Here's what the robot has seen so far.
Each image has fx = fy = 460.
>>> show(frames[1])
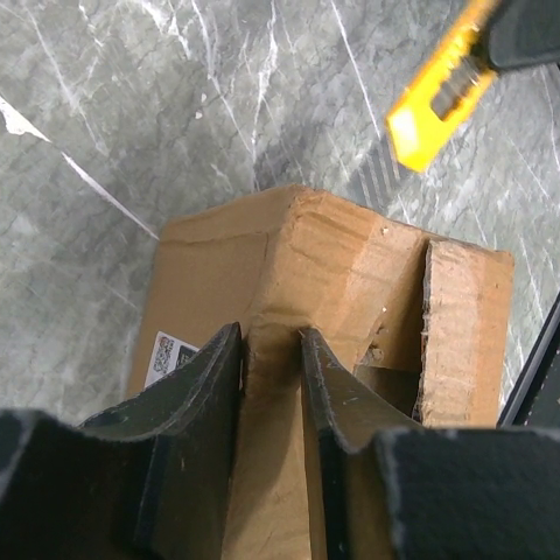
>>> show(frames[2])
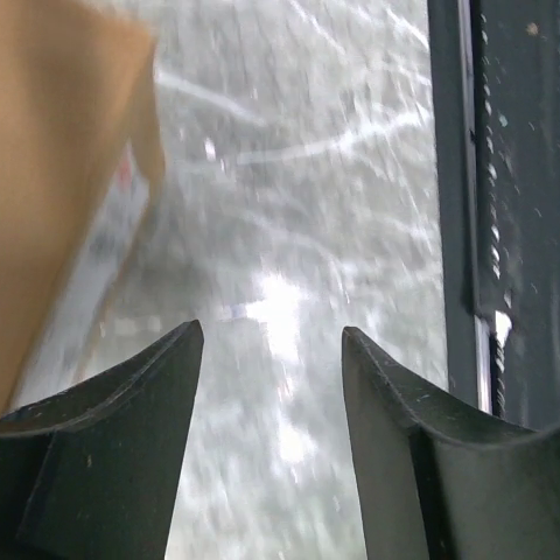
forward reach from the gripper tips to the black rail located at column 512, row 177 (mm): 156
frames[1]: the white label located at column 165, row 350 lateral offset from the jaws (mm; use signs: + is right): -47
